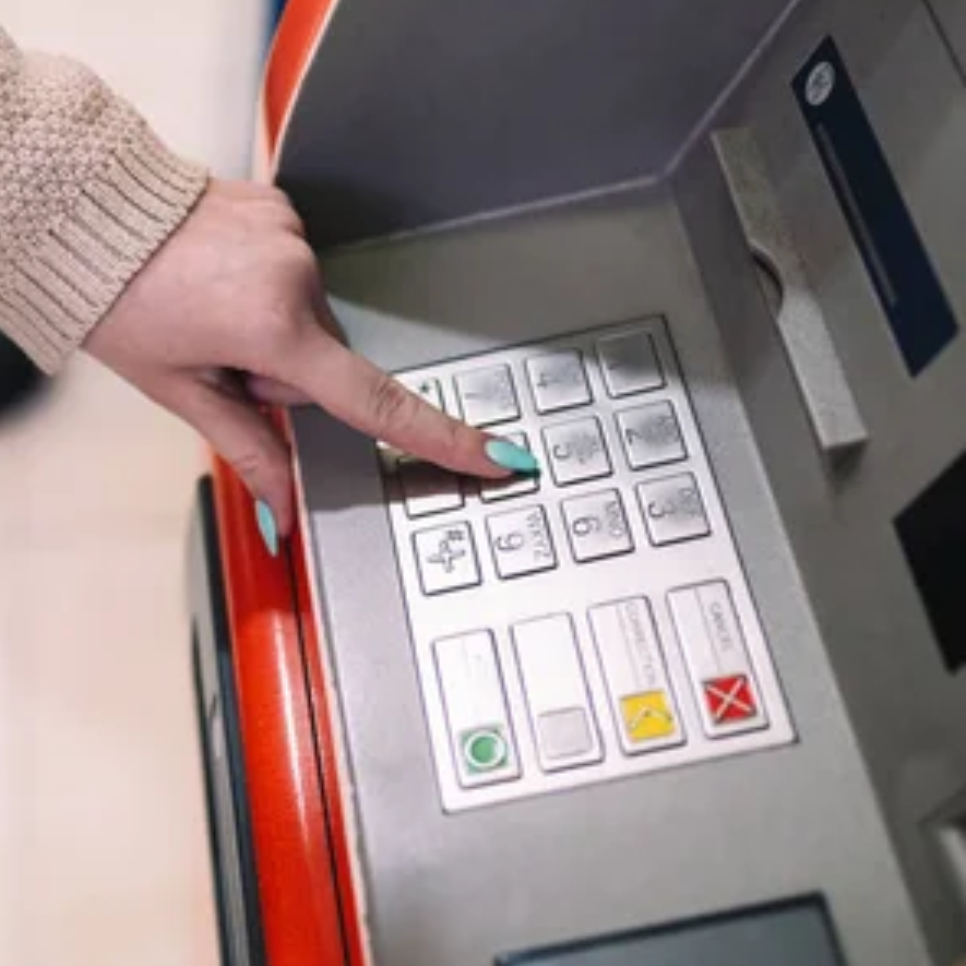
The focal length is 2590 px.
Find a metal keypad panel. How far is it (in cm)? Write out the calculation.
Pixel: (577, 581)
Edge pixels: (545, 345), (604, 777)
Size in the image = √((604 - 545)² + (777 - 345)²) = 436 px
Actual size ≈ 14.3 cm
Distance = focal length · actual size / size in the image = 2590 · 14.3 / 436 = 84.9 cm
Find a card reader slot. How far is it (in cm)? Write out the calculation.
Pixel: (790, 296)
Edge pixels: (728, 129), (846, 453)
Size in the image = √((846 - 728)² + (453 - 129)²) = 345 px
Actual size ≈ 11.3 cm
Distance = focal length · actual size / size in the image = 2590 · 11.3 / 345 = 84.8 cm
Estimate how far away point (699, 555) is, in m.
0.850
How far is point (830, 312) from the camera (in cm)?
84.0
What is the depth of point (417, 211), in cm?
93.6
